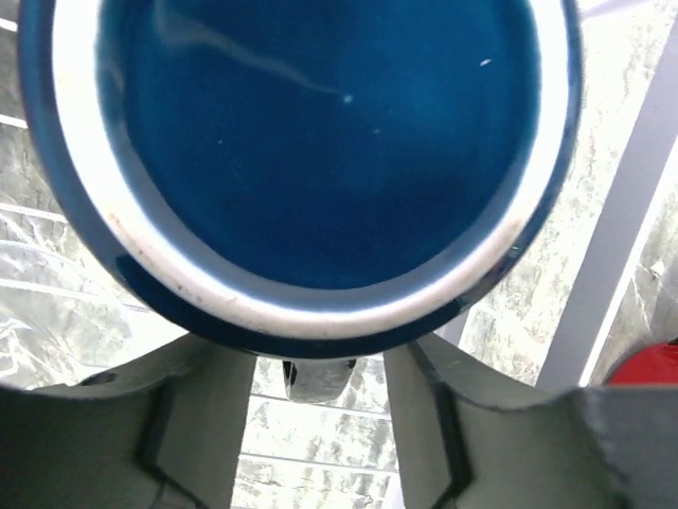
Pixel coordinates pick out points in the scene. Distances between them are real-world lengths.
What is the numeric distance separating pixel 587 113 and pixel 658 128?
4.3 centimetres

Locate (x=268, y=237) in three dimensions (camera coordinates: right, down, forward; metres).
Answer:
(-0.011, -0.003, 0.063)

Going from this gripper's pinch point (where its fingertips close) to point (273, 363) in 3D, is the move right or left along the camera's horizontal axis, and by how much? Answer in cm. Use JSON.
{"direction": "left", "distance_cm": 2.6}

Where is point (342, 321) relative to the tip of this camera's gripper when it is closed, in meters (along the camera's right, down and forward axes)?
(0.007, -0.008, -0.086)

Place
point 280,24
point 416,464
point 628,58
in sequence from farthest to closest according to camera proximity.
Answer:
point 628,58, point 416,464, point 280,24

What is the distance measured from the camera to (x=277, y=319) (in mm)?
62

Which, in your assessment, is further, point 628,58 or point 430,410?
point 628,58

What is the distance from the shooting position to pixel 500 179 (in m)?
0.064

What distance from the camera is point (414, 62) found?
63 mm

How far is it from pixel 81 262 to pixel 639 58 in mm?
278

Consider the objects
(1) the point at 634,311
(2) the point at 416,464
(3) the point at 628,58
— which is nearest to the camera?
(2) the point at 416,464

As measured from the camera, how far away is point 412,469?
8.8 centimetres

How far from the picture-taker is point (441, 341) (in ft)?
0.333

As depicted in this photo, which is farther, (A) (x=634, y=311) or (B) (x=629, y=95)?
(A) (x=634, y=311)

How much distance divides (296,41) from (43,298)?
17.7 centimetres

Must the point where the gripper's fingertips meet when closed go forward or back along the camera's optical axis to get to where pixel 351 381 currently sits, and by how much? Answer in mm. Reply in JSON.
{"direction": "forward", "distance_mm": 67}

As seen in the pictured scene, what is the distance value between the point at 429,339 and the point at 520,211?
47 millimetres

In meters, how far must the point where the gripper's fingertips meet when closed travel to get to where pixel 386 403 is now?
0.101

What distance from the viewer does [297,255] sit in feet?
0.210

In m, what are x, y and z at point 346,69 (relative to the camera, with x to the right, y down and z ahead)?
(0.001, -0.029, 0.063)

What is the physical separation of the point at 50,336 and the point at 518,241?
20.1 centimetres

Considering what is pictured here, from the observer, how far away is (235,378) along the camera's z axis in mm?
112

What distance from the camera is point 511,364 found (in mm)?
231

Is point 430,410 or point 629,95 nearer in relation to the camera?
point 430,410

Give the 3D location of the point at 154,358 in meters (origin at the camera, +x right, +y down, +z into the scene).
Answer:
(-0.039, 0.022, 0.088)

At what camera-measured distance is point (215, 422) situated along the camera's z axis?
9.6 cm

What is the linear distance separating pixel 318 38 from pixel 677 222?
0.254 m
